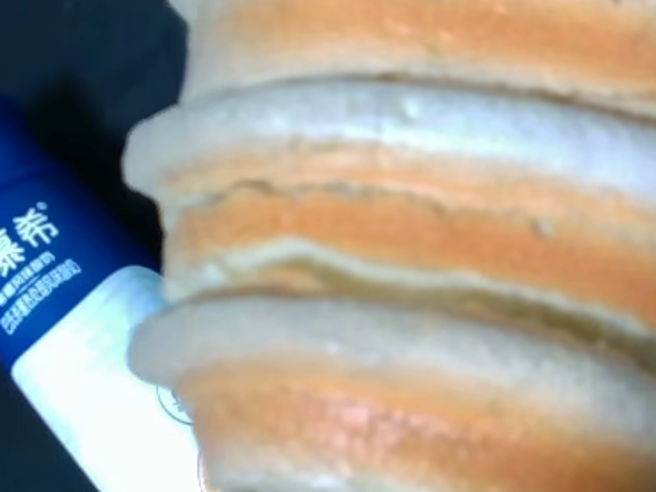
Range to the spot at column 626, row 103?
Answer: Close to 8.4 cm.
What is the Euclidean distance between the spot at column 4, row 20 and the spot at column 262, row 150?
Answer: Roughly 25.2 cm in a straight line.
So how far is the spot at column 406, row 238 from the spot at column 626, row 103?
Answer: Roughly 2.0 cm.
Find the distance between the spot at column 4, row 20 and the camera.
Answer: Roughly 31.4 cm.
